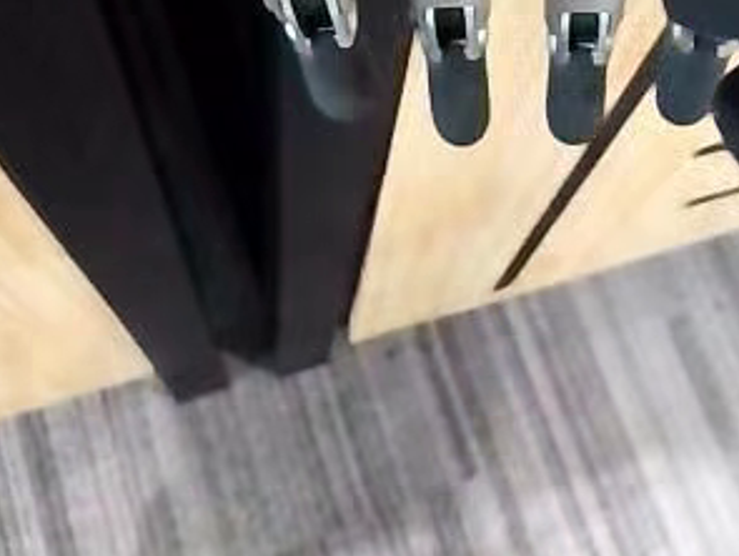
Could you tell me how far apart point (341, 429) and point (417, 504) really are? Use centimeters.

9.9

Could you tell me how far apart point (131, 492) and point (469, 93) really are? Use centimeters.

60.7

Could you tell me how far apart point (18, 454) and point (604, 472) really are? Use centimeters.

51.9

What's the distance from my viewpoint to point (164, 514)? Use centimeters.

69.6

Does point (417, 504) or point (469, 93) sit farther from the camera?

point (417, 504)

Looking at this photo, what's the depth of point (131, 492)? Use centimeters.

70.1

